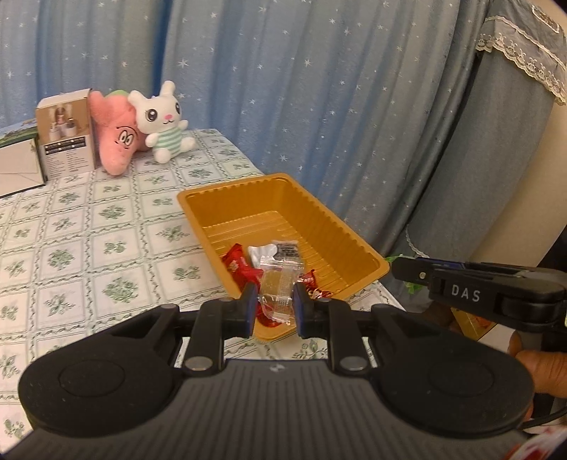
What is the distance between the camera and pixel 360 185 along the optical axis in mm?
1196

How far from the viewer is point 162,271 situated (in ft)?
1.160

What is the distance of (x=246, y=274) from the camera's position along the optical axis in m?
0.328

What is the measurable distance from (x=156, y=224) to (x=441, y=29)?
1185 mm

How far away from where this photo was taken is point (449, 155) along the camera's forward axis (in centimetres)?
95.6

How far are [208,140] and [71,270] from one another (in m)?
0.535

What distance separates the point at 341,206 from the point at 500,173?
2.582 ft

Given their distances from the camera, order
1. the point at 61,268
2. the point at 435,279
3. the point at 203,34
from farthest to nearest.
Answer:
the point at 203,34
the point at 61,268
the point at 435,279

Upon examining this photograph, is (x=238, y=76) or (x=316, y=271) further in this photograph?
(x=238, y=76)

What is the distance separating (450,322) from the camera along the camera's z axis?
3.873ft

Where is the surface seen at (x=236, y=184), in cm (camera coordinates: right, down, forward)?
(-6.9, -6.8, 44.8)

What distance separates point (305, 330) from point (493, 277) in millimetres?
106

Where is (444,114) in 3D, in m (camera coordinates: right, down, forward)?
(0.751, -0.487, 0.939)

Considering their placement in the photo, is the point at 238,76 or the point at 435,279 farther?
the point at 238,76

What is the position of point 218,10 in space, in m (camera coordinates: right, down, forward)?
(-0.166, -0.605, 0.558)

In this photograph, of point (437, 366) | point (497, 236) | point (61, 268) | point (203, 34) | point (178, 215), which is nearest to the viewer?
point (437, 366)

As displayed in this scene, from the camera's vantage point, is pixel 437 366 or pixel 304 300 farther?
pixel 304 300

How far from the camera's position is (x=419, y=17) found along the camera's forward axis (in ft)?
2.303

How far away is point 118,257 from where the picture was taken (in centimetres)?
35.2

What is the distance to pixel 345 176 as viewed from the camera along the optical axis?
119.6 centimetres

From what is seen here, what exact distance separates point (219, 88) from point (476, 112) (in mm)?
972

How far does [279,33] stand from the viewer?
69.9 cm

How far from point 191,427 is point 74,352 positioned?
4.3 centimetres
